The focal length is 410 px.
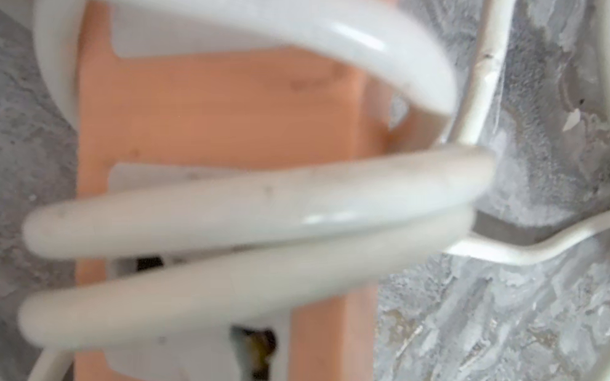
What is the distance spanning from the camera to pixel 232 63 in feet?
0.19

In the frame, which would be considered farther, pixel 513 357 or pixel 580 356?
pixel 580 356

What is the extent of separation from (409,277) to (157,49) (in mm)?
118

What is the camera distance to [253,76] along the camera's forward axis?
5.9 centimetres

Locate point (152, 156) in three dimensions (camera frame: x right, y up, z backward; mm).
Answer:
(-24, 5, -62)

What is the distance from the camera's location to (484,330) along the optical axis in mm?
179

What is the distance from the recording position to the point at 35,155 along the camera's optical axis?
0.280 feet

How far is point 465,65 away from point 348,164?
11.2 cm

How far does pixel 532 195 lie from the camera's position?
0.599 feet

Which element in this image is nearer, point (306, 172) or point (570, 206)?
point (306, 172)

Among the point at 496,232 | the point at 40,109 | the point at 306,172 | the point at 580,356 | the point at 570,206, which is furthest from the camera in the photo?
the point at 580,356

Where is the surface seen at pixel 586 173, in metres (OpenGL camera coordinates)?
(0.124, 0.007, -0.201)

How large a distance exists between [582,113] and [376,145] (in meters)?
0.17

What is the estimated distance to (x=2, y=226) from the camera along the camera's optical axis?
0.08 metres

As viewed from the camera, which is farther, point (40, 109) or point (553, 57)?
point (553, 57)

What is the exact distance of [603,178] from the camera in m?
0.21

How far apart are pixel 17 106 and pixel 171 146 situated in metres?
0.05

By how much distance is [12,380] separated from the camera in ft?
0.29

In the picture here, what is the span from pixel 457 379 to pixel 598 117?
0.12 meters

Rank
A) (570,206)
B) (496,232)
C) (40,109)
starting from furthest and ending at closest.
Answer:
(570,206)
(496,232)
(40,109)

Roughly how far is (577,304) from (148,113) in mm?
224

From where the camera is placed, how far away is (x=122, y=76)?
0.204 feet

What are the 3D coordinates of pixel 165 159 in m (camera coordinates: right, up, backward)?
(-0.022, 0.004, -0.062)
